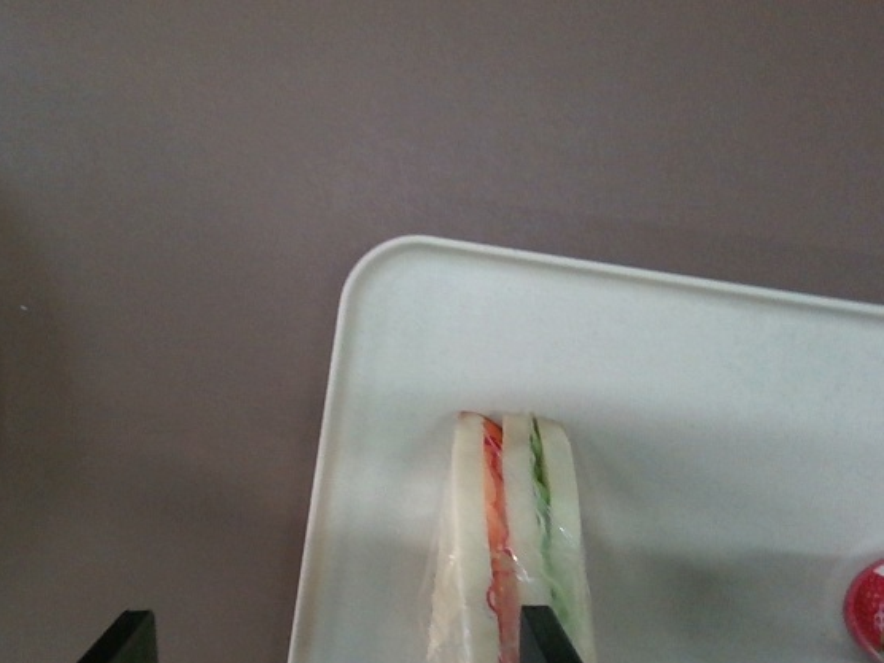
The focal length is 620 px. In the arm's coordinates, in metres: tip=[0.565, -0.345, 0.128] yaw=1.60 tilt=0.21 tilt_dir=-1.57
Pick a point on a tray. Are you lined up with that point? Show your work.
Tray: pixel (725, 368)
Spot straight below the gripper: (408, 461)
Gap right in the picture ≈ 0.131 m
Gap up in the picture ≈ 0.045 m
Picture right, in the arm's axes = (cos(yaw), sin(yaw)) = (cos(1.60), sin(1.60)) = (-0.029, 1.000)
Picture up, in the arm's axes = (-sin(yaw), cos(yaw)) = (-1.000, -0.029)
Move = gap right × picture right + gap up × picture up = 0.131 × (-0.029, 1.000) + 0.045 × (-1.000, -0.029) = (-0.049, 0.130) m
New position = tip + move = (0.565, -0.345) + (-0.049, 0.130) = (0.516, -0.215) m
Distance to move = √((-0.049)² + 0.130²) = 0.139 m
Lined up (within 0.02 m)? 0.139 ≥ 0.02, so no
